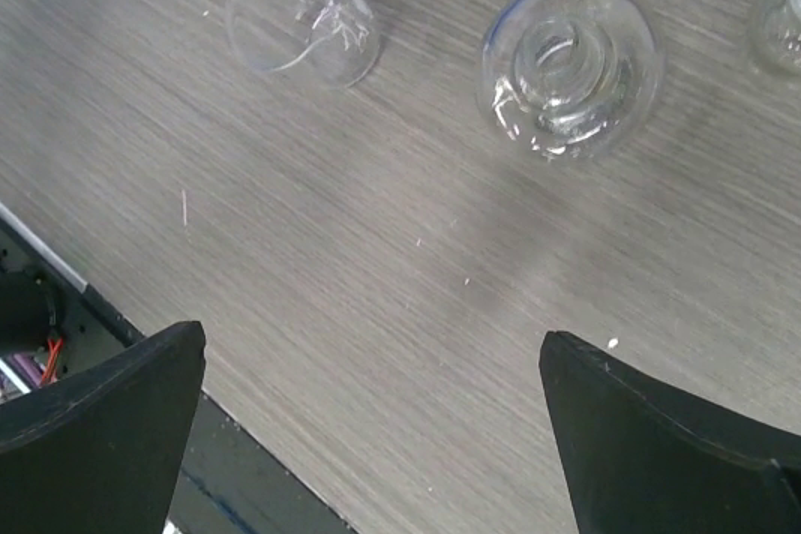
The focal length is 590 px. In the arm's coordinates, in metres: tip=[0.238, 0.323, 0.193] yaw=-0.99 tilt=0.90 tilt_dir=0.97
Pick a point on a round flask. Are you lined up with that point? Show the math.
Round flask: pixel (569, 66)
Spot straight below the gripper: (517, 289)
Gap right in the image ≈ 0.033 m
Gap up in the image ≈ 0.093 m
Image right, in the arm's axes = (cos(yaw), sin(yaw)) = (cos(-0.99), sin(-0.99)) = (0.549, -0.836)
Image up, in the arm's axes = (-sin(yaw), cos(yaw)) = (0.836, 0.549)
Move = gap right * image right + gap up * image up = 0.033 * (0.549, -0.836) + 0.093 * (0.836, 0.549) = (0.096, 0.023) m
New position = tip + move = (0.238, 0.323) + (0.096, 0.023) = (0.334, 0.346) m
Length of the move = sqrt(0.096^2 + 0.023^2) = 0.099 m
Lined up (within 0.02 m)? 0.099 >= 0.02, so no
